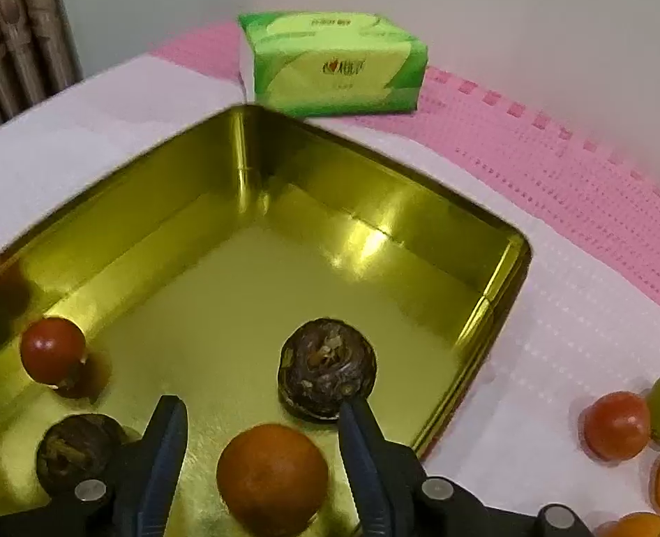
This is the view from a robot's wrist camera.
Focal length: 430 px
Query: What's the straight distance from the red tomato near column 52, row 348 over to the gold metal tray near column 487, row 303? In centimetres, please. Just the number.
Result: 20.1
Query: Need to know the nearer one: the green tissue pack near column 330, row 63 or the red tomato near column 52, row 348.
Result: red tomato
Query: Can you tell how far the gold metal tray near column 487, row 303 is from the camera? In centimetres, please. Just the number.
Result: 20.8
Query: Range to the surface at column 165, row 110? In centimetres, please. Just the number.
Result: 31.3
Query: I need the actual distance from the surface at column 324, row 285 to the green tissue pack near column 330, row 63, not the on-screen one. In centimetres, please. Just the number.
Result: 17.0
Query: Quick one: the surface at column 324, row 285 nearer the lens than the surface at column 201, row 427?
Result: No.
